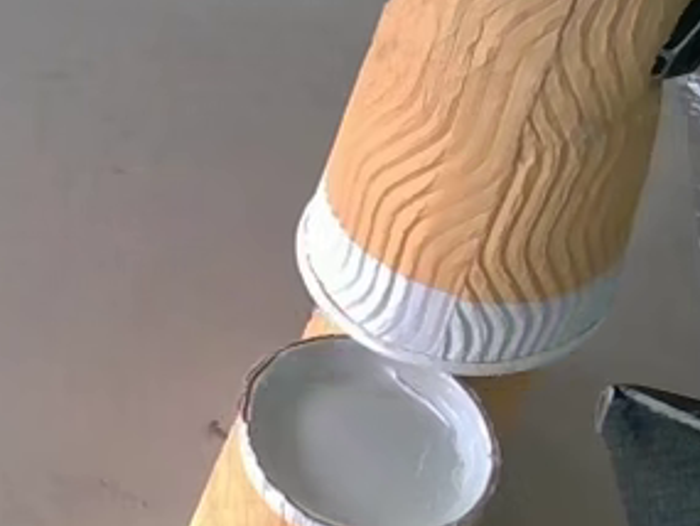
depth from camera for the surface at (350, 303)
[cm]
18.7 centimeters
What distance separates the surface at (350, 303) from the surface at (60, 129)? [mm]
224 millimeters
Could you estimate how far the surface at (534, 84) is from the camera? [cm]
16.2 centimeters
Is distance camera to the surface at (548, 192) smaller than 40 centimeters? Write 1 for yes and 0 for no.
1
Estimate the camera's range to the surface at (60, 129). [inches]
14.6 inches
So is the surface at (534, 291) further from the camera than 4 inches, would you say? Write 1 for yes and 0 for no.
1
